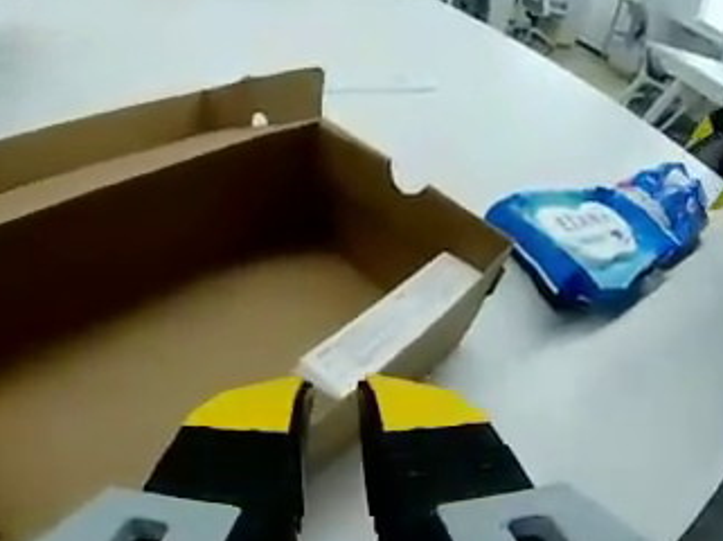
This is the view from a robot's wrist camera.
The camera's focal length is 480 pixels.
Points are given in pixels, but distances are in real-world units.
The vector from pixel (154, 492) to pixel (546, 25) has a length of 4884 millimetres.
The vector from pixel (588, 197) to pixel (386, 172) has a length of 244 millimetres.
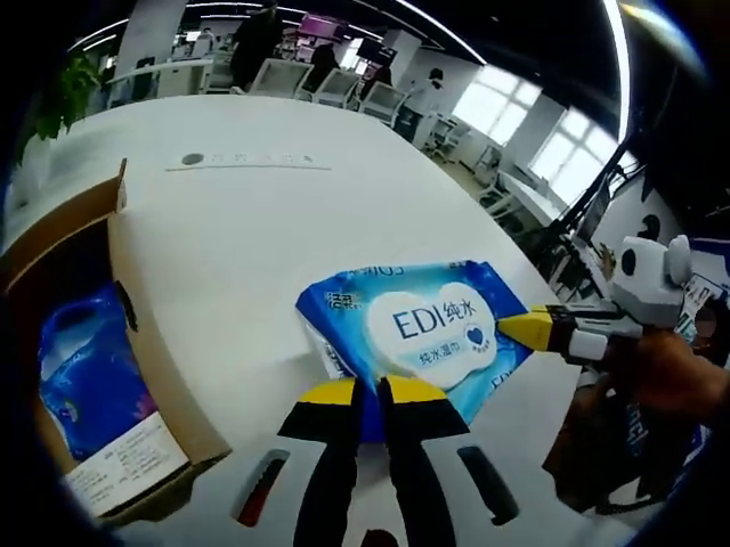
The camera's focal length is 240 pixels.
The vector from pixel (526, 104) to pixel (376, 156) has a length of 5158 millimetres.
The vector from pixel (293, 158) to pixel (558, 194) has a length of 4715 millimetres.
